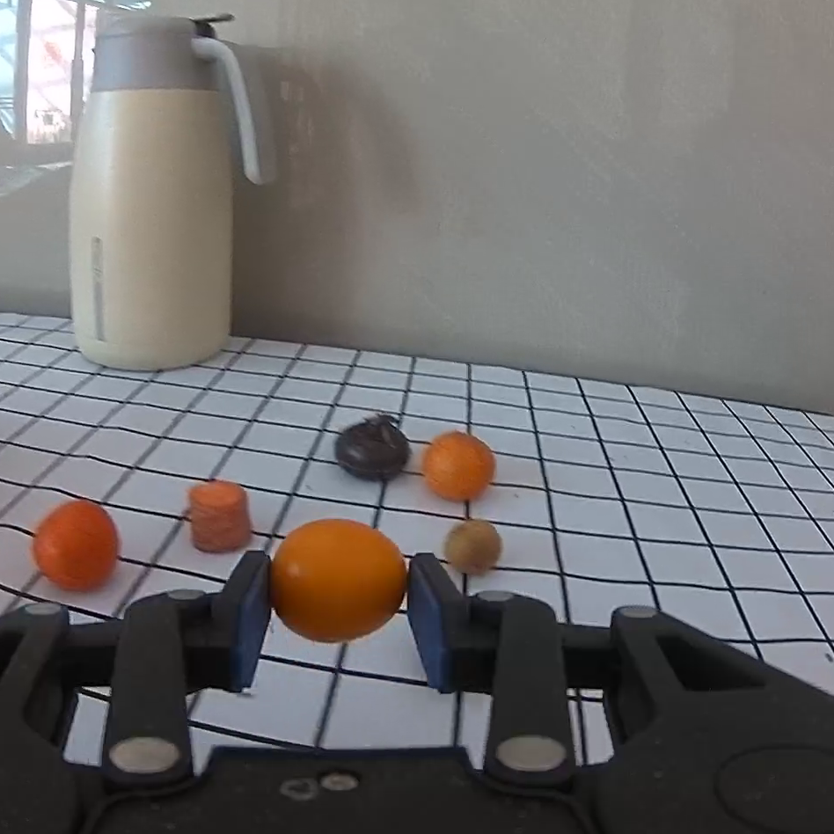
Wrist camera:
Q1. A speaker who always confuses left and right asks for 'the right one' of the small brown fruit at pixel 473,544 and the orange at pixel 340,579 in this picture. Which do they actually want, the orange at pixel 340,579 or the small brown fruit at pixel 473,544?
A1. the orange

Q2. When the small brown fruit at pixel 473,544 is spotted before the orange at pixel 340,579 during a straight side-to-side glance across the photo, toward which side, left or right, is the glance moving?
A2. left

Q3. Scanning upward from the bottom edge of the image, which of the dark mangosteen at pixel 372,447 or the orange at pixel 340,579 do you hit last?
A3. the dark mangosteen

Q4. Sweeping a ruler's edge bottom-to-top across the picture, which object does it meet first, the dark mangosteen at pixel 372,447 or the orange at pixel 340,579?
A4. the orange

